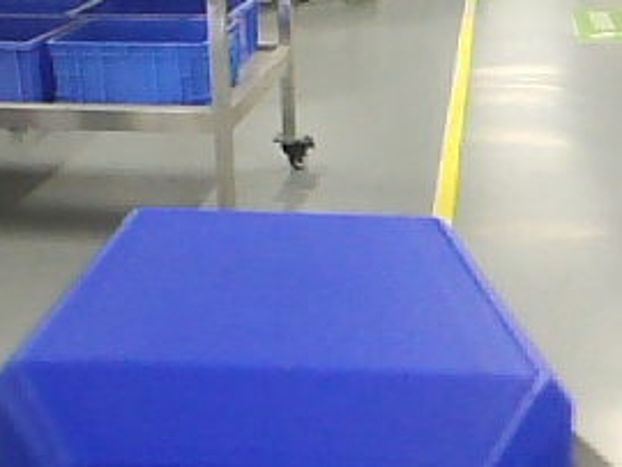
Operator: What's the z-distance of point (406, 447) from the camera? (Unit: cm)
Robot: 8.0cm.
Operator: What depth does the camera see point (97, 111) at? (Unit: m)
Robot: 2.693m.
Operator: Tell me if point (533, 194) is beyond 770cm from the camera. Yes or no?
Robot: No.
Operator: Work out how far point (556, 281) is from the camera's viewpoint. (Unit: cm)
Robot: 266.8cm.
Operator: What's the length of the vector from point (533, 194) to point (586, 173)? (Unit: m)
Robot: 0.249m.
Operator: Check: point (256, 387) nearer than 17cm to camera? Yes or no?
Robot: Yes.
